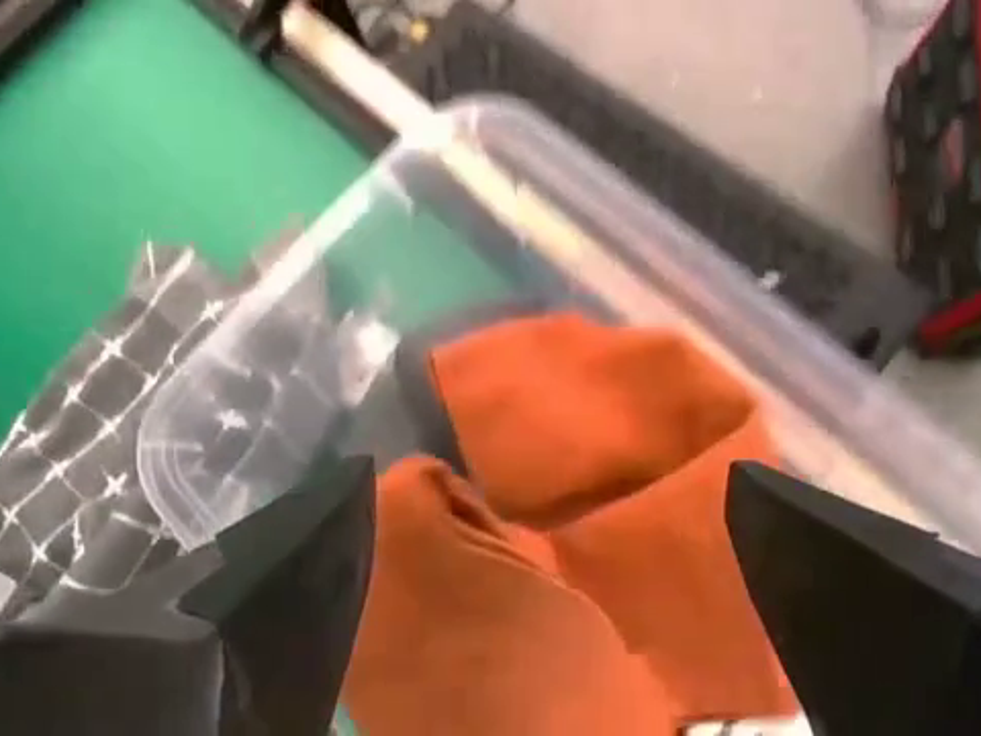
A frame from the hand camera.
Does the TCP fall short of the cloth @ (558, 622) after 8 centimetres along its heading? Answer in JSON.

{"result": false}

